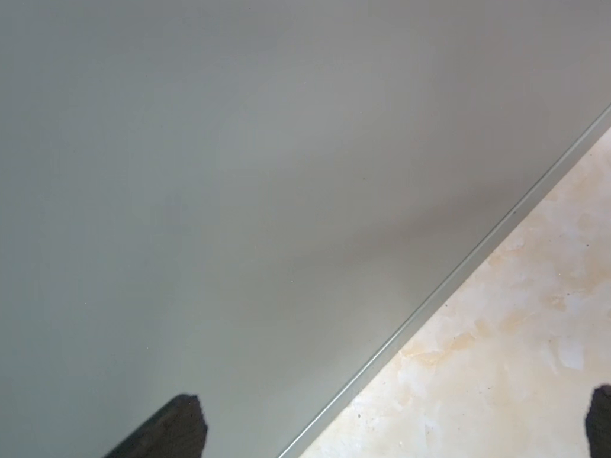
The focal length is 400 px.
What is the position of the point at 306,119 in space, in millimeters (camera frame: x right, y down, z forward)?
(1, -29, 111)

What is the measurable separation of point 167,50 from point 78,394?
106 millimetres

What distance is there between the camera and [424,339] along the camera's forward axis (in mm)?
255

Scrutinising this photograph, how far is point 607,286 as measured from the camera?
0.646ft

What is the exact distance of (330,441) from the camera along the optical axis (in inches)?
10.93

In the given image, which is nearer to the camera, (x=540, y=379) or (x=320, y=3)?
(x=320, y=3)

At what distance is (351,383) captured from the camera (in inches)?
10.12

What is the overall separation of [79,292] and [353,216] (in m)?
0.08

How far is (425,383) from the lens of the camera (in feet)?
0.81

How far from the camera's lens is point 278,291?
0.16m

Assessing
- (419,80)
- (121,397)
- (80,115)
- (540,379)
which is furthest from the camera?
(540,379)

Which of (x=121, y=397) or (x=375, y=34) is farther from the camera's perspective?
(x=121, y=397)

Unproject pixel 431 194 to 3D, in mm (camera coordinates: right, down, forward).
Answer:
(56, -14, 167)

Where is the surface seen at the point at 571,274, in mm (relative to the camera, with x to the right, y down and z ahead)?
(155, 26, 209)

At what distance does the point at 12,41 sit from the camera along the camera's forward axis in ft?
0.24

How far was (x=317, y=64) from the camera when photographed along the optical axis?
0.329ft

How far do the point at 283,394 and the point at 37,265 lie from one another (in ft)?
0.47

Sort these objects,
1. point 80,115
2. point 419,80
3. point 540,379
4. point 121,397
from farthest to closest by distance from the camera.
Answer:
point 540,379
point 121,397
point 419,80
point 80,115

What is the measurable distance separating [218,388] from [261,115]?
0.12 metres

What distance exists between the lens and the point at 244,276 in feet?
0.47

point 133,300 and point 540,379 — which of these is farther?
point 540,379

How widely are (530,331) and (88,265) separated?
21.5 cm

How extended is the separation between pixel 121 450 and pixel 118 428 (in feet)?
0.29
